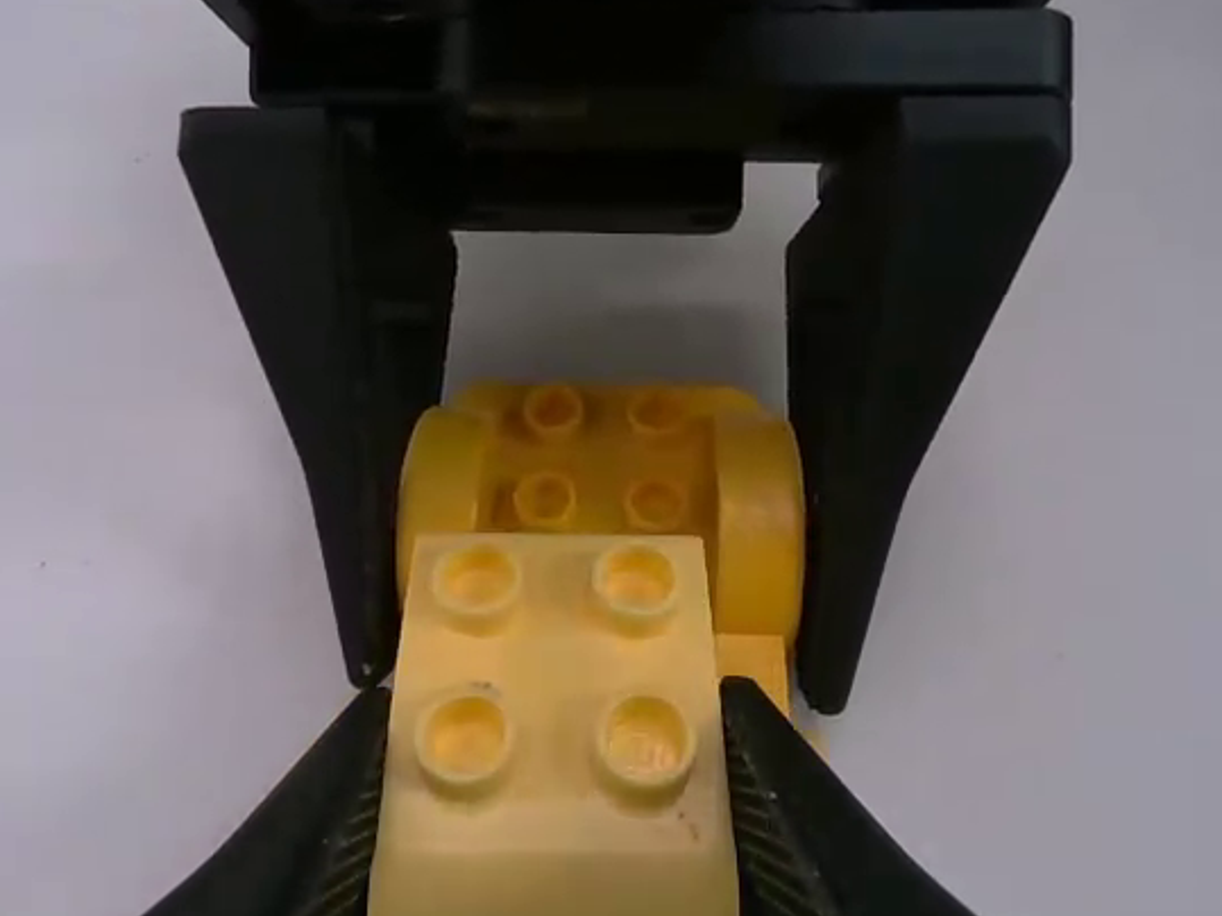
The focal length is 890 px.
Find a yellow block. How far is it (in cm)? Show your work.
Pixel: (556, 810)
Edge pixels: (391, 741), (722, 741)
Size in the image = 722 - 391 = 331 px
Actual size ~ 3.1 cm
Distance from the camera = focal length * actual size / size in the image = 890 * 3.1 / 331 = 8.3 cm
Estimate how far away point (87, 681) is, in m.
0.141
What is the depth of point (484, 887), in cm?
7.6
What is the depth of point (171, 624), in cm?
14.6
